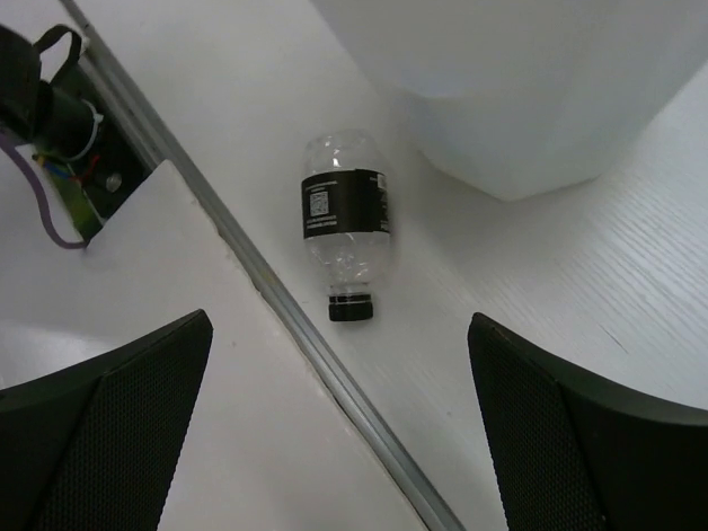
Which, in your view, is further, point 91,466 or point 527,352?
point 527,352

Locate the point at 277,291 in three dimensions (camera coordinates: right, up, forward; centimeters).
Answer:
(-6.3, -2.2, 36.8)

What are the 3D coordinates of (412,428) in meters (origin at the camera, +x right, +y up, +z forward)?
(0.041, -0.116, 0.311)

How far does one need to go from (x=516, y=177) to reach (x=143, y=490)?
24.3 centimetres

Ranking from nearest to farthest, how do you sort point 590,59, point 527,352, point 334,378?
1. point 527,352
2. point 590,59
3. point 334,378

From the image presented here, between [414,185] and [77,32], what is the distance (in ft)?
1.47

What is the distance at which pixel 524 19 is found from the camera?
13.0cm

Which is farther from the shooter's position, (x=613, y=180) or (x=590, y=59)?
(x=613, y=180)

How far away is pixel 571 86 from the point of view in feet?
0.55

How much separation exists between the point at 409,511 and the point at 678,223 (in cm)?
25.7

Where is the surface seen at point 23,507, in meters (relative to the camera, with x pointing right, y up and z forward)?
(-0.053, -0.039, 0.069)

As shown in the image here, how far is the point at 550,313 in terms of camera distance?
29.1cm

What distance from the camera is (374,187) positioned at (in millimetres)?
305

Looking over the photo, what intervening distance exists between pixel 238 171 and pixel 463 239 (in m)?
0.21

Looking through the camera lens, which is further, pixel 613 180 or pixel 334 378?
pixel 334 378

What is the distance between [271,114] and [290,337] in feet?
0.66

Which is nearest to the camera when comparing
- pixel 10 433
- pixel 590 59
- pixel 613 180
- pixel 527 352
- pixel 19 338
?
pixel 10 433

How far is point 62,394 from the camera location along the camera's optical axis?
0.08 meters

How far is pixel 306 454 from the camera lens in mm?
331

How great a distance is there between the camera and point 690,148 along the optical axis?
0.28m

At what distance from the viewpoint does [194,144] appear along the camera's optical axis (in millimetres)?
429

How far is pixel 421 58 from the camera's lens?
0.498ft

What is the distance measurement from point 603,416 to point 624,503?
0.040ft
